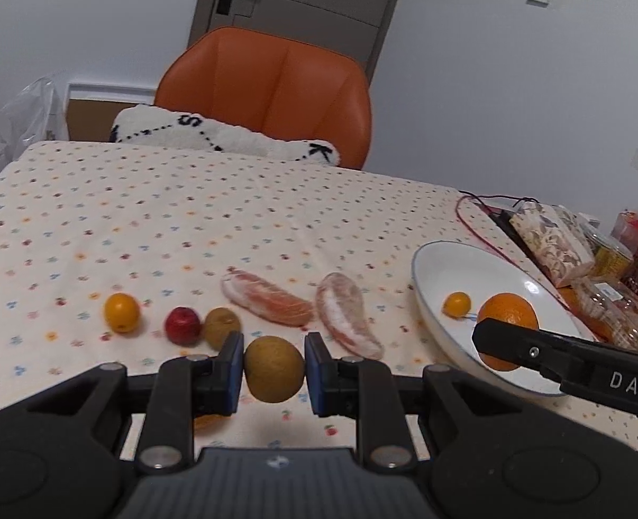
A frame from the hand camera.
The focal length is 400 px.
How much greater is the camera distance to the tablecloth located at (123, 223) than to the brown round fruit located at (274, 369) in mm? Return JSON. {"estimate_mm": 189}
Please tell me the depth of the surface at (431, 281) as seen from the camera. Report lengths in mm. Return JSON. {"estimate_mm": 372}
Distance of the surface at (493, 236) from the lens in mm? Return JSON. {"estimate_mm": 582}
